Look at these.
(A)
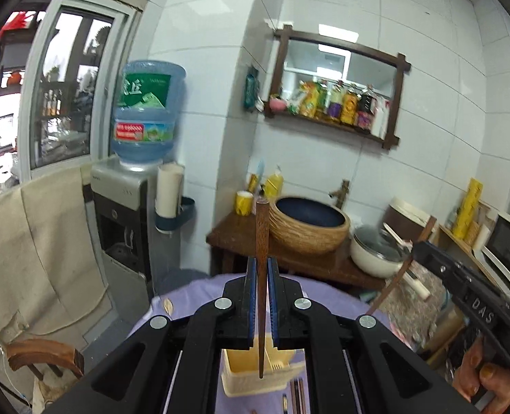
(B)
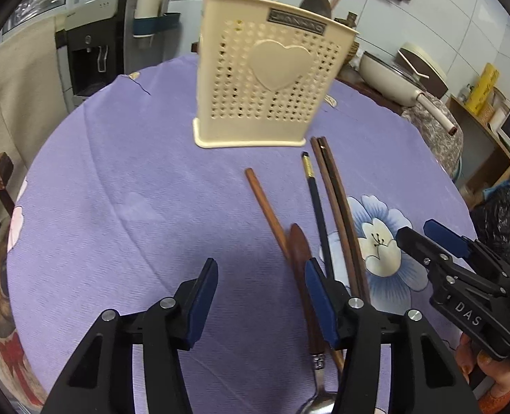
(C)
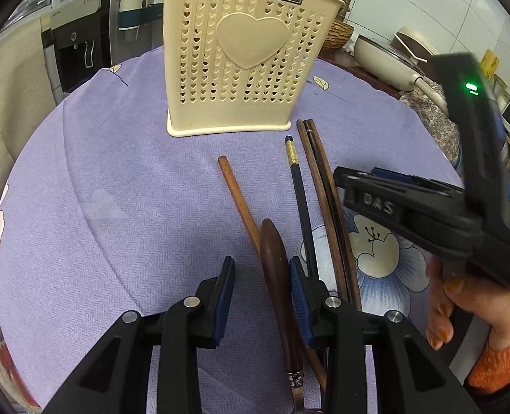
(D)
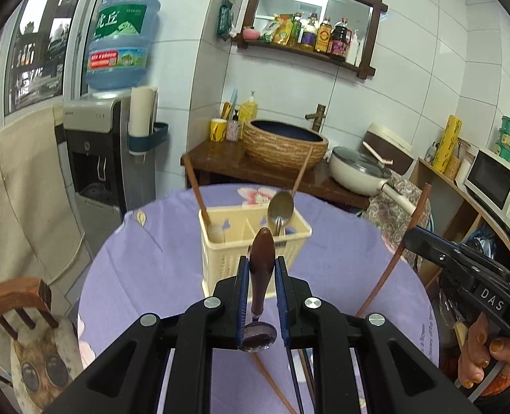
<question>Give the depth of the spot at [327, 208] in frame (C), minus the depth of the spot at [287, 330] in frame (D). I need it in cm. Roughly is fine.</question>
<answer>10 centimeters</answer>
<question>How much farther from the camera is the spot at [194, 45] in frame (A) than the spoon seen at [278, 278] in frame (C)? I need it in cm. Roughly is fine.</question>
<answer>56 centimeters</answer>
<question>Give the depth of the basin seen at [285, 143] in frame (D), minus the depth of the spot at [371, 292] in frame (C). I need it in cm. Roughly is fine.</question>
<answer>61 centimeters</answer>
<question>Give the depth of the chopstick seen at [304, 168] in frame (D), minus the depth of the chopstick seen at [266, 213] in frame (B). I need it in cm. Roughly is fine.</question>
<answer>15 centimeters</answer>
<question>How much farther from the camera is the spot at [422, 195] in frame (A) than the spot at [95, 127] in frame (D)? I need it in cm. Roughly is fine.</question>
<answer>44 centimeters</answer>
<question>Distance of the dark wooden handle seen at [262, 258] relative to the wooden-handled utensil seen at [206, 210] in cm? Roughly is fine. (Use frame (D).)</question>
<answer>18 centimeters</answer>
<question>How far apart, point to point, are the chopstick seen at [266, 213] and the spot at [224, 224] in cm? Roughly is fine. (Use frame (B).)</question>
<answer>4 centimeters</answer>
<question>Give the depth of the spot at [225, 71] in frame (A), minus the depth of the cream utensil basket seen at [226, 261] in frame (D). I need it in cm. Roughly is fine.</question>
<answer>43 centimeters</answer>
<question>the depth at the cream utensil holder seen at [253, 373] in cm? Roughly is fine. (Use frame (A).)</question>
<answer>24 centimeters</answer>
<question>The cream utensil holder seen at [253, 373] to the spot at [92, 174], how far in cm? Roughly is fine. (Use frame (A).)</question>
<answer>86 centimeters</answer>
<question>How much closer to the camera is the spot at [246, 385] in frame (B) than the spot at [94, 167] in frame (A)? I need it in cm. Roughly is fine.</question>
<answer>56 centimeters</answer>
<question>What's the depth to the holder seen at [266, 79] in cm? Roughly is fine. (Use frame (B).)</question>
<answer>16 centimeters</answer>
